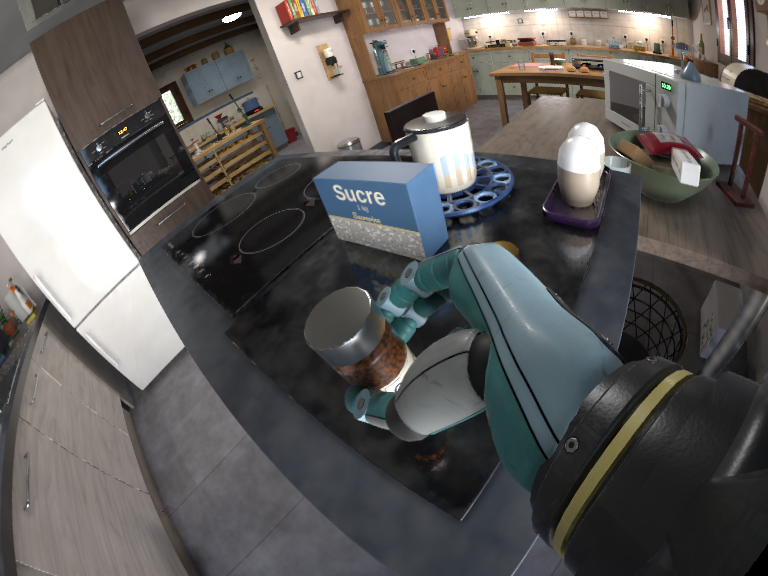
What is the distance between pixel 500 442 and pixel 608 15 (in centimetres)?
555.3

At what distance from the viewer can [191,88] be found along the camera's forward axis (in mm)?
3917

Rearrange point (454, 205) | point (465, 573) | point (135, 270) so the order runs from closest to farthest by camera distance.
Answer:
point (465, 573), point (454, 205), point (135, 270)

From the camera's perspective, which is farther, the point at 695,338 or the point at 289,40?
the point at 289,40

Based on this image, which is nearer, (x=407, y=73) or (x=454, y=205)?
(x=454, y=205)

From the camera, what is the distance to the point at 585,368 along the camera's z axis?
6.6 centimetres

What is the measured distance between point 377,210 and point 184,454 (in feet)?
5.482

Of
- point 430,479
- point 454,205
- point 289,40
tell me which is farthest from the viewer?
point 289,40

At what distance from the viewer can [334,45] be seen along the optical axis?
8.765 ft

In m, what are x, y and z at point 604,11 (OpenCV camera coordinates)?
(3.025, -3.793, 2.469)

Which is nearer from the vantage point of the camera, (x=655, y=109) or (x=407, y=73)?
(x=655, y=109)

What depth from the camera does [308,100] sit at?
2.717m

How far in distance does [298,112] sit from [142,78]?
5.538ft

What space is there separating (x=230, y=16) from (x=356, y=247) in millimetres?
4729

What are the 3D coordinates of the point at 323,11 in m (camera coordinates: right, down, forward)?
(-0.623, -2.847, 2.407)

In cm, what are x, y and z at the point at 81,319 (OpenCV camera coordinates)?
(-176.0, 18.3, 127.6)

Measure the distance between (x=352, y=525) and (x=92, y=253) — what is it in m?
1.962

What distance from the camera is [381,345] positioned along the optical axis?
16.5cm

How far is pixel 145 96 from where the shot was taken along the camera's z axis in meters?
1.244

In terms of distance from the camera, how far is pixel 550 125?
39.65 inches

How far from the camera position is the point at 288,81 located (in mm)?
2486

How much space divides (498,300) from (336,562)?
1212 mm

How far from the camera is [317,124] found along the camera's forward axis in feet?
9.482
